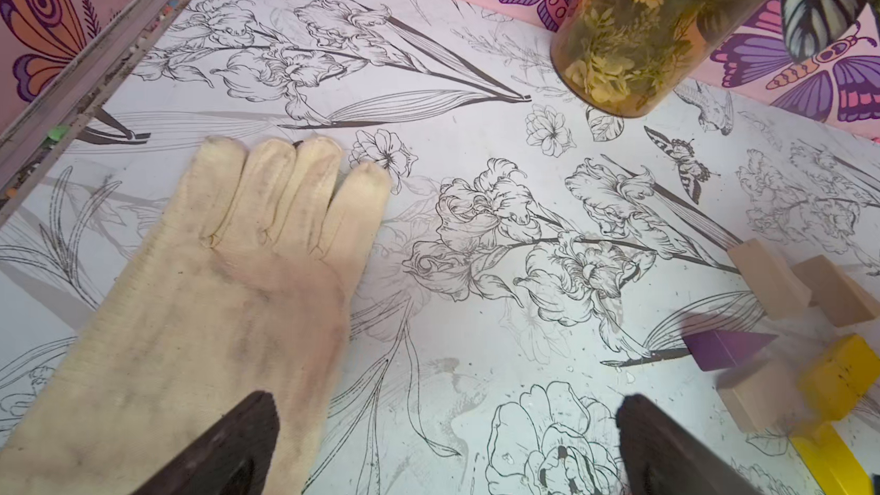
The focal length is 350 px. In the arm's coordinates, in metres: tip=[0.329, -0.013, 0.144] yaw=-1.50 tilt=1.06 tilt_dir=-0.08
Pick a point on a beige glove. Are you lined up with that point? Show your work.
Beige glove: pixel (207, 286)
Where the gripper would land if lowered vertically: (391, 437)
Offset right in the image ≈ -0.117 m
Offset up in the image ≈ 0.071 m
Image right, in the arm's axes = (cos(yaw), sin(yaw)) = (cos(-1.50), sin(-1.50)) = (0.071, -0.997)
Image up, in the arm's axes = (-sin(yaw), cos(yaw)) = (0.997, 0.071)
Move = offset right · image right + offset up · image up = -0.117 · (0.071, -0.997) + 0.071 · (0.997, 0.071) = (0.062, 0.122) m
Target = tip + move = (0.329, -0.013) + (0.062, 0.122) = (0.391, 0.109) m
Distance to move = √(0.062² + 0.122²) = 0.137 m
Lined up (within 0.02 m)? 0.137 ≥ 0.02, so no
